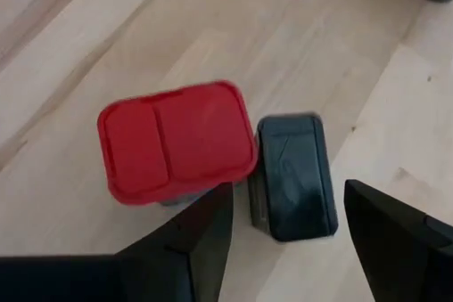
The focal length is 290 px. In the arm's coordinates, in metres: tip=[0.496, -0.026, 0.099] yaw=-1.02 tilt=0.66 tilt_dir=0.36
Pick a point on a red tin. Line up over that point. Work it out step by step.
Red tin: pixel (177, 142)
Where the gripper would land: (275, 197)
Offset right in the picture ≈ -0.044 m
Offset up in the picture ≈ 0.022 m
Picture right, in the arm's axes = (cos(yaw), sin(yaw)) = (cos(-1.02), sin(-1.02)) = (0.523, -0.852)
Picture up, in the arm's axes = (-sin(yaw), cos(yaw)) = (0.852, 0.523)
Move = offset right × picture right + offset up × picture up = -0.044 × (0.523, -0.852) + 0.022 × (0.852, 0.523) = (-0.004, 0.049) m
Target = tip + move = (0.496, -0.026) + (-0.004, 0.049) = (0.492, 0.023) m
Length of the move = √((-0.004)² + 0.049²) = 0.049 m
Already lined up (within 0.02 m)? 0.049 ≥ 0.02, so no
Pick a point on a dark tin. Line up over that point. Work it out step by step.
Dark tin: pixel (292, 175)
Where the gripper would land: (275, 197)
Offset right in the picture ≈ 0.008 m
Offset up in the picture ≈ 0.009 m
Picture right, in the arm's axes = (cos(yaw), sin(yaw)) = (cos(-1.02), sin(-1.02)) = (0.523, -0.852)
Picture up, in the arm's axes = (-sin(yaw), cos(yaw)) = (0.852, 0.523)
Move = offset right × picture right + offset up × picture up = 0.008 × (0.523, -0.852) + 0.009 × (0.852, 0.523) = (0.012, -0.002) m
Target = tip + move = (0.496, -0.026) + (0.012, -0.002) = (0.508, -0.028) m
Length of the move = √(0.012² + (-0.002)²) = 0.012 m
Already lined up (within 0.02 m)? 0.012 < 0.02, so yes
